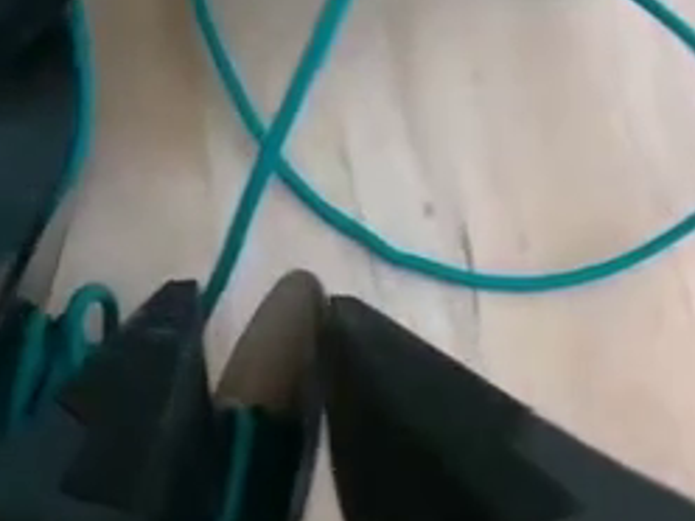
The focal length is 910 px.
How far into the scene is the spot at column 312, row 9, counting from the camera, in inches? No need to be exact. 6 in.
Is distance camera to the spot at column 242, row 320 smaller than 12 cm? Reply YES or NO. NO
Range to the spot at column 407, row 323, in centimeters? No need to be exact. Approximately 16 cm.
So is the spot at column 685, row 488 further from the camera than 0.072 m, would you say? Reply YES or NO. YES
